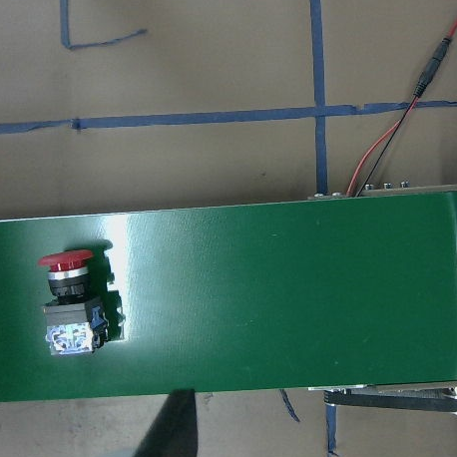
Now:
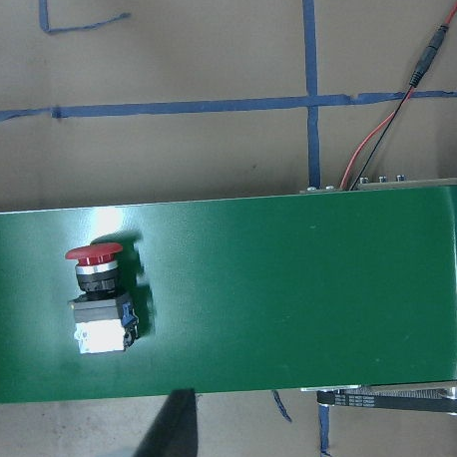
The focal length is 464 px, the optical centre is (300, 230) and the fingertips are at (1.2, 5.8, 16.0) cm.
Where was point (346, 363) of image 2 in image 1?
[349, 364]
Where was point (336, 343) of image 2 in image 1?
[341, 344]
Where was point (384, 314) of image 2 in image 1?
[388, 317]
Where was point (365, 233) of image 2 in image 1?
[370, 238]
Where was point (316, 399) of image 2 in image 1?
[323, 399]
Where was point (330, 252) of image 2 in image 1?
[336, 256]
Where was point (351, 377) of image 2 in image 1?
[354, 377]
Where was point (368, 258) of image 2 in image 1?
[373, 262]
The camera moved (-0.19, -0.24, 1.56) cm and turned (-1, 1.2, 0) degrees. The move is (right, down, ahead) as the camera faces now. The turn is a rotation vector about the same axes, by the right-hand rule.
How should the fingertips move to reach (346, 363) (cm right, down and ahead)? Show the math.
Match in image 1: (349, 364)
Lens distortion: small
With the camera's turn undone = (349, 364) rotated by (1, -1.2, 0) degrees = (339, 355)
Disparity in y = 355 - 363 = -8 px, too small to triangulate
Depth ≈ 35.9 cm
Right of the camera = (x - centre x) * depth / focal length = (346 - 300) * 35.9 / 464 = 3.6 cm
Down from the camera = (y - centre y) * depth / focal length = (363 - 230) * 35.9 / 464 = 10.3 cm
Offset = (right, down, depth) - fingertips = (3.6, 10.3, 35.9) - (1.2, 5.8, 16.0) = (2.4, 4.5, 19.9) cm
If I closed now, would that point be between the fingertips? no
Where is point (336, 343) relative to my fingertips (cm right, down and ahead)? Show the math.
Match in image 1: (341, 344)
Lens distortion: small
With the camera's turn undone = (341, 344) rotated by (1, -1.2, 0) degrees = (331, 335)
Disparity in y = 335 - 343 = -8 px, too small to triangulate
Depth ≈ 35.9 cm
Right of the camera = (x - centre x) * depth / focal length = (336 - 300) * 35.9 / 464 = 2.8 cm
Down from the camera = (y - centre y) * depth / focal length = (343 - 230) * 35.9 / 464 = 8.7 cm
Offset = (right, down, depth) - fingertips = (2.8, 8.7, 35.9) - (1.2, 5.8, 16.0) = (1.6, 2.9, 19.9) cm
If I closed now, would that point be between the fingertips? no
